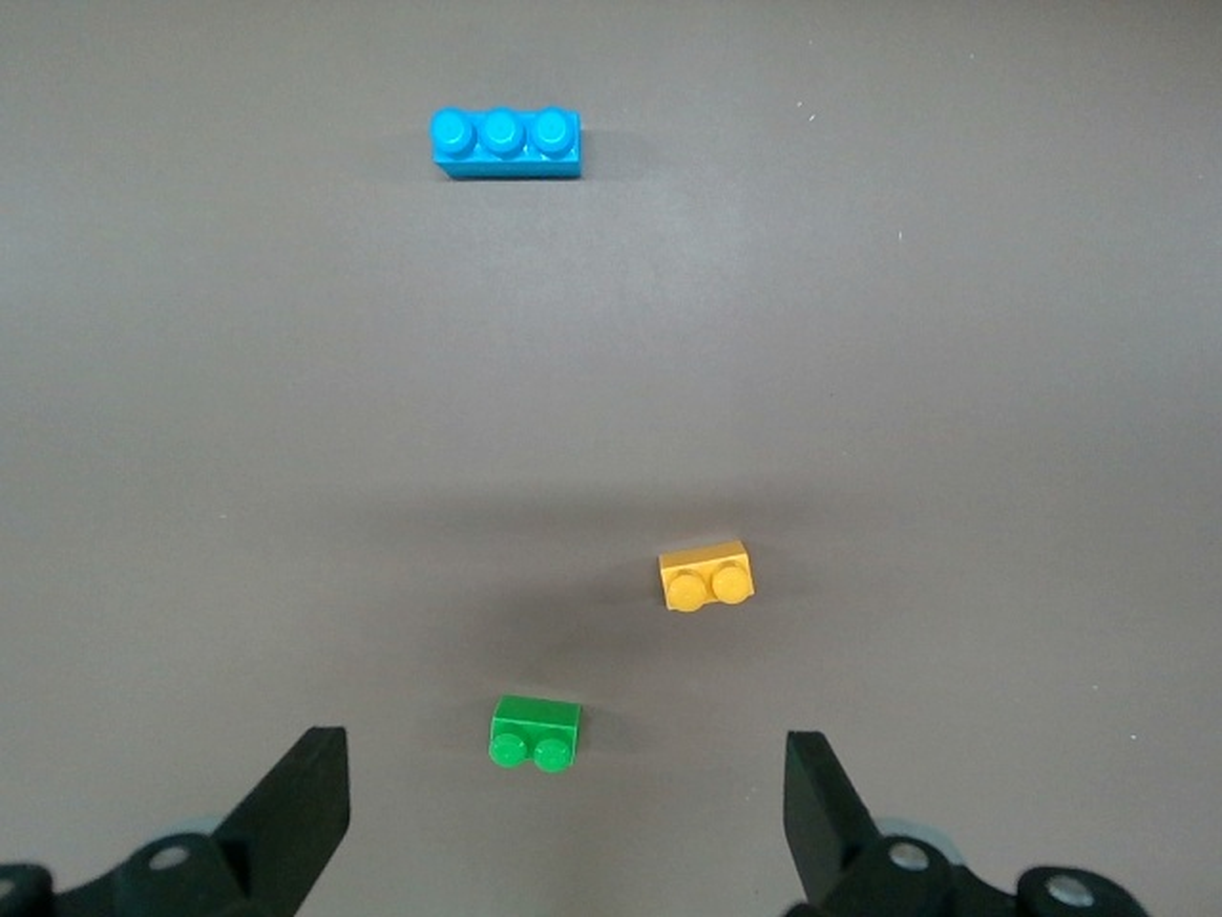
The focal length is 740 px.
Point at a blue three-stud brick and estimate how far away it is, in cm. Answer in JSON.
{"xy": [503, 142], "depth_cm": 46.3}
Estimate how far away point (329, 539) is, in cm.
55.3
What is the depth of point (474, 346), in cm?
53.1
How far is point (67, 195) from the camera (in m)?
0.514
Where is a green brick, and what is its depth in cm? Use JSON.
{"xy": [531, 726], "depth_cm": 53.9}
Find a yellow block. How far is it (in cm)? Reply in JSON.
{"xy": [701, 574], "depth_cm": 51.1}
